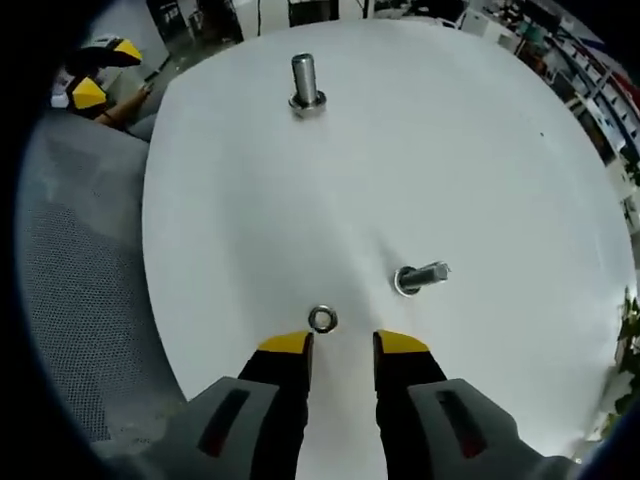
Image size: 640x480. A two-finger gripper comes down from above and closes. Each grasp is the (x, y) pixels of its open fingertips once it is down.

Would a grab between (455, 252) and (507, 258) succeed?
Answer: No

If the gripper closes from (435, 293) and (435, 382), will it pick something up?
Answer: No

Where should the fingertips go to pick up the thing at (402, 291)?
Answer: [[375, 289], [451, 265]]

